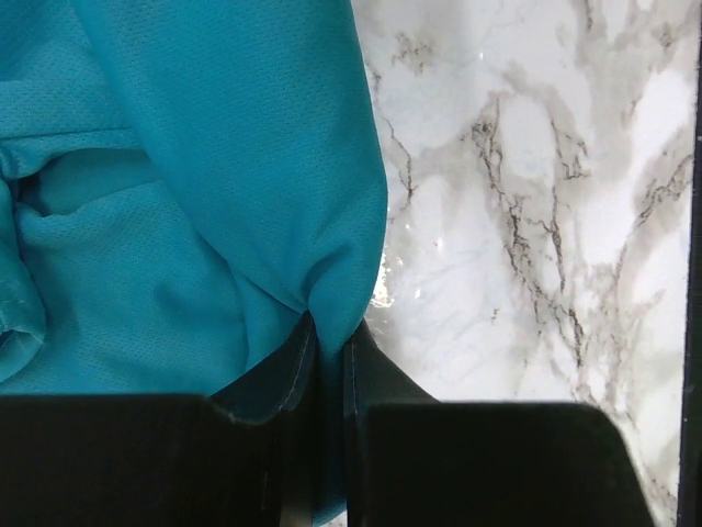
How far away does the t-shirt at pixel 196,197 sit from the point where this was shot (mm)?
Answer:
121 millimeters
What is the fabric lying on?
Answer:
The fabric is lying on a marble-patterned surface.
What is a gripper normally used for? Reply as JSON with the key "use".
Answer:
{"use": "grasping and holding objects"}
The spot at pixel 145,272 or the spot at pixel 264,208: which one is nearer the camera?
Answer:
the spot at pixel 264,208
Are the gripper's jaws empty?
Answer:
No, they're pinching something.
